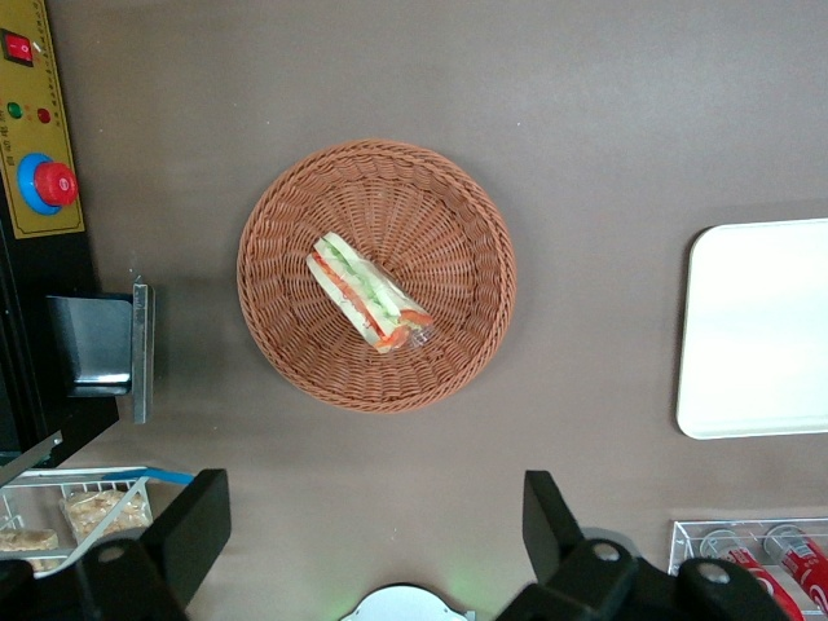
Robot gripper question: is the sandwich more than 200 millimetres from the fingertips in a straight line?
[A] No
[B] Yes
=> B
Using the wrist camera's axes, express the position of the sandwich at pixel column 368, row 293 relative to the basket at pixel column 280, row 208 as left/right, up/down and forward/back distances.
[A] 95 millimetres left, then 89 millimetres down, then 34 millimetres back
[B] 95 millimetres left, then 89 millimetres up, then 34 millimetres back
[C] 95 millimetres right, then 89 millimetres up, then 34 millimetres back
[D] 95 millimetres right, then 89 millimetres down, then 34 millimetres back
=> D
